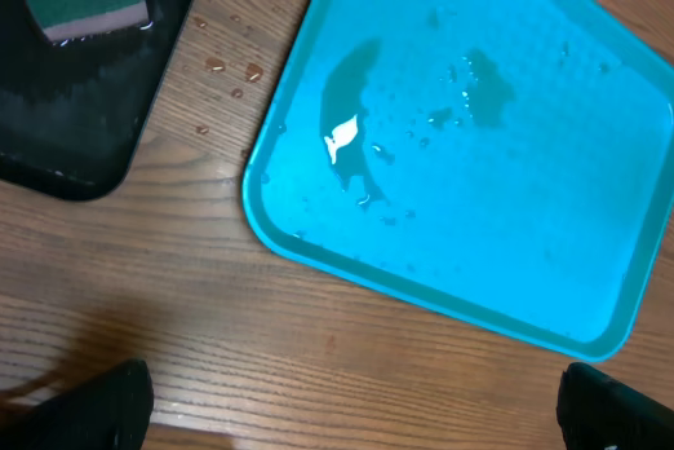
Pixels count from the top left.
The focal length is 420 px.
In this picture, the tray at pixel (470, 157) is left of the gripper or right? It's right for the tray at pixel (470, 157).
Is the tray at pixel (470, 157) still farther away than 12 cm along the line the tool tip is pointing? Yep
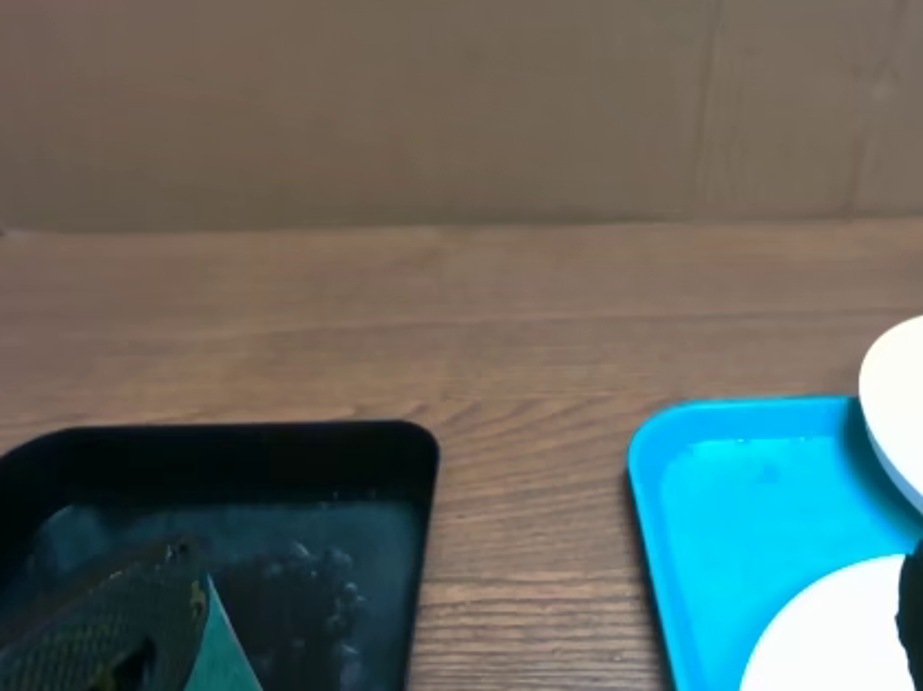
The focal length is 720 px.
In this picture, the tray at pixel (769, 504) is left of the gripper or right? It's right for the tray at pixel (769, 504).
Is the tray at pixel (769, 504) still farther away than 30 cm along the line the tool tip is pointing? Nope
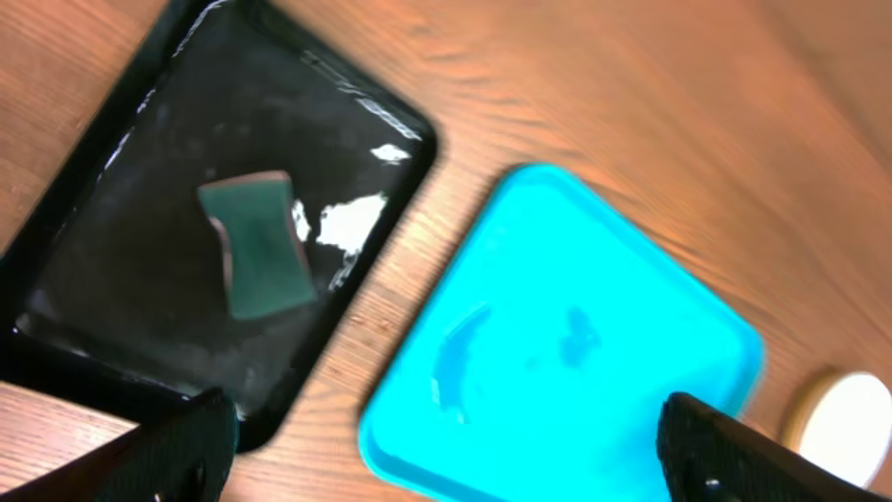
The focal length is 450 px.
In this picture, the black rectangular tray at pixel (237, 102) is left of the gripper or right? It's left for the black rectangular tray.
Is the black rectangular tray still farther away than 44 cm along the line the tool tip is pointing? Nope
